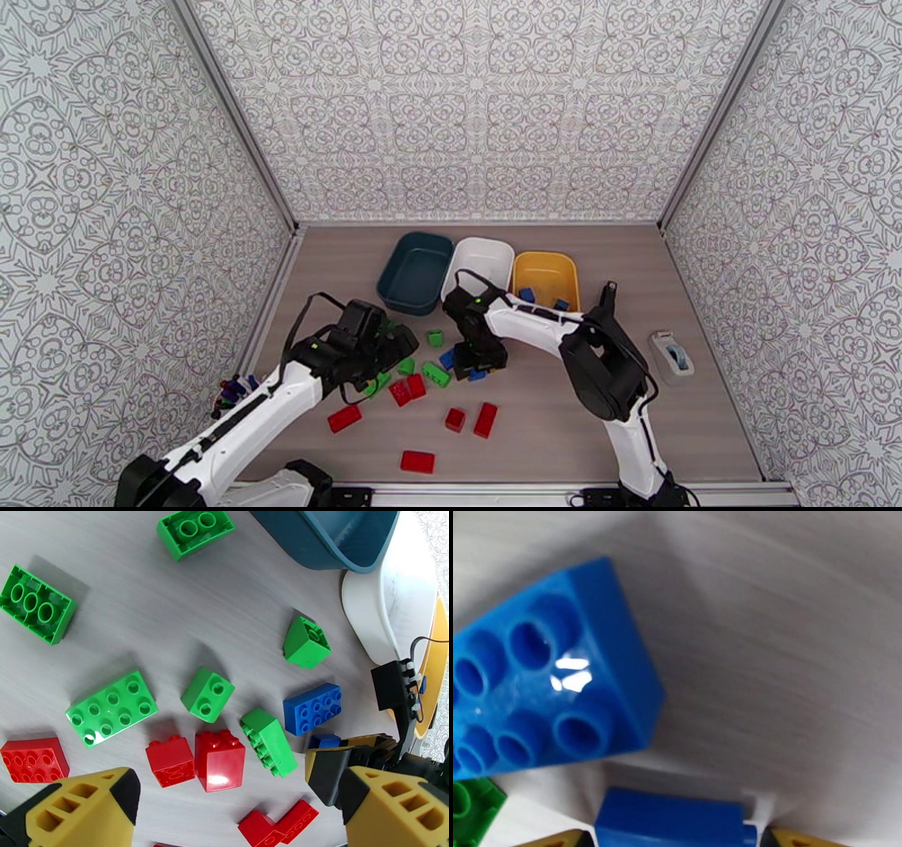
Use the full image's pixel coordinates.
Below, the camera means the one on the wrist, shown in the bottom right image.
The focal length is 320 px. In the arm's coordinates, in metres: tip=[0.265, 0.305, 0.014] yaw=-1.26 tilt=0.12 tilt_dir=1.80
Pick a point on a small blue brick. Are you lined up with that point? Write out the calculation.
Small blue brick: pixel (670, 838)
Spot straight below the gripper: (689, 846)
Error right in the image ≈ -0.003 m
Error up in the image ≈ 0.019 m
Image right, in the arm's axes = (cos(yaw), sin(yaw)) = (cos(-1.26), sin(-1.26)) = (0.306, -0.952)
Image up, in the arm's axes = (-sin(yaw), cos(yaw)) = (0.952, 0.306)
Move = error right * image right + error up * image up = -0.003 * (0.306, -0.952) + 0.019 * (0.952, 0.306) = (0.017, 0.009) m
New position = tip + move = (0.265, 0.305) + (0.017, 0.009) = (0.282, 0.314) m
Distance to move = sqrt(0.017^2 + 0.009^2) = 0.019 m
Lined up (within 0.02 m)? 0.019 < 0.02, so yes
